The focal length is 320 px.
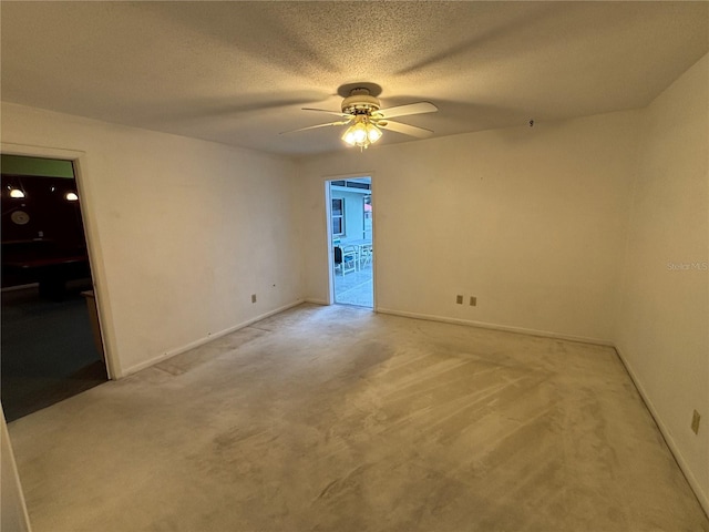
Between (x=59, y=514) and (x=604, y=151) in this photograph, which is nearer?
(x=59, y=514)

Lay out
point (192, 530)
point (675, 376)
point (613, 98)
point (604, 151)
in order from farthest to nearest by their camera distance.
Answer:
point (604, 151)
point (613, 98)
point (675, 376)
point (192, 530)

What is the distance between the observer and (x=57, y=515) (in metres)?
1.61

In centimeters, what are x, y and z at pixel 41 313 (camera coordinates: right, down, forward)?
(-495, 75, 503)

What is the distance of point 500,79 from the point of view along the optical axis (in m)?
2.09

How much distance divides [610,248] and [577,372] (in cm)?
134

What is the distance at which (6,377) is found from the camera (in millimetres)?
3002

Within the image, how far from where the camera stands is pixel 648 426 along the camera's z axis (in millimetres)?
2174

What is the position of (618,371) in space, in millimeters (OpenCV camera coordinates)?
(2386, 955, 2867)

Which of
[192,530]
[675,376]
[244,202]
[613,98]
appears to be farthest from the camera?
[244,202]

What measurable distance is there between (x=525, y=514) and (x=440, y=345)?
1.98 m

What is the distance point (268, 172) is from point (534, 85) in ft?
11.0

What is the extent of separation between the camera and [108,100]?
7.48ft

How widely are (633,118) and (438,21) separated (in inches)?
106

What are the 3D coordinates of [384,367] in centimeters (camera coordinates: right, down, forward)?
(29, 97, 305)

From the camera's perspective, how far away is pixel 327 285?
201 inches

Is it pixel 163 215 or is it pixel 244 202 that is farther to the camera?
pixel 244 202

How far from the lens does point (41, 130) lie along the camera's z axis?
7.91 feet

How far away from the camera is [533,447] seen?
1994 millimetres

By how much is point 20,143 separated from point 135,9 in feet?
6.03

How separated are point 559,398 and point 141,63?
3.61 metres

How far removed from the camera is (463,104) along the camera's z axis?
2.62 meters

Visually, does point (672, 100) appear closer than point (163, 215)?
Yes
